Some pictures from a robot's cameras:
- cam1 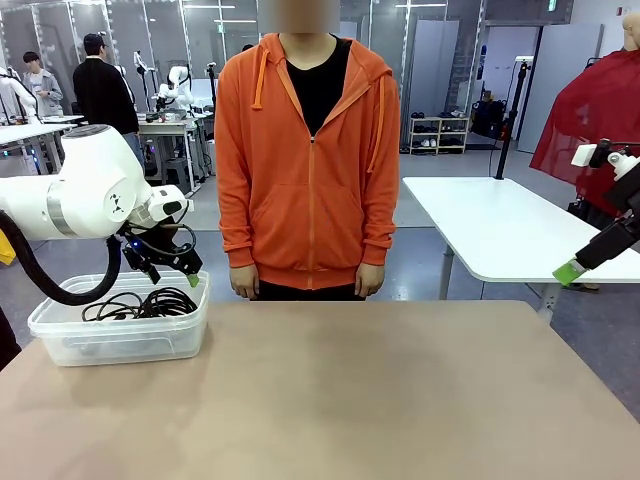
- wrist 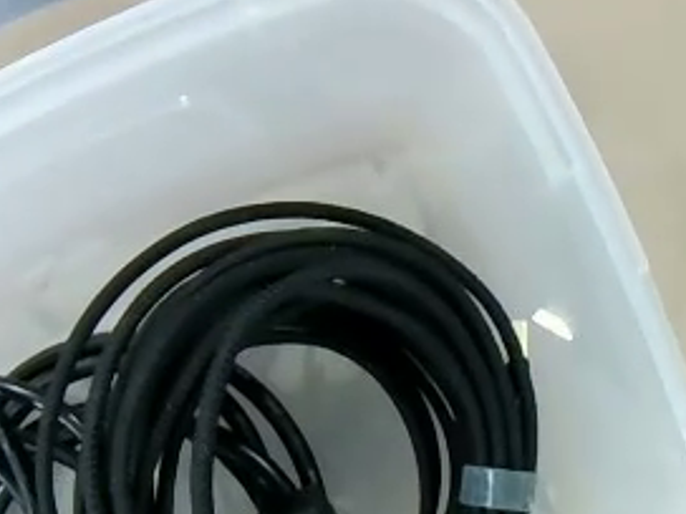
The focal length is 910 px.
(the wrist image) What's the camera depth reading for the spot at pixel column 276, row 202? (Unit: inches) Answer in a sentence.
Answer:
The camera depth at the spot at pixel column 276, row 202 is 10 inches.
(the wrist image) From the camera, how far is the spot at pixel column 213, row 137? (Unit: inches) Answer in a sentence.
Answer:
In camera coordinates, the spot at pixel column 213, row 137 has a depth of 10 inches.
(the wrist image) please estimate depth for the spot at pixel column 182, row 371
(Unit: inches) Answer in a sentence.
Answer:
The spot at pixel column 182, row 371 sits 9 inches from the camera.
